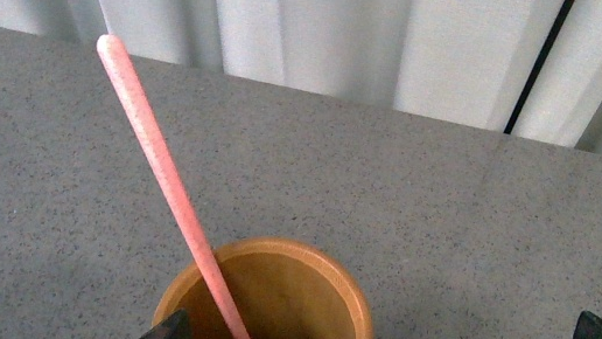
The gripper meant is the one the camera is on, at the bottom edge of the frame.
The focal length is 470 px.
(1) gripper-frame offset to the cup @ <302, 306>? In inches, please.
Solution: Left 0.9 inches; down 3.0 inches; forward 3.7 inches.
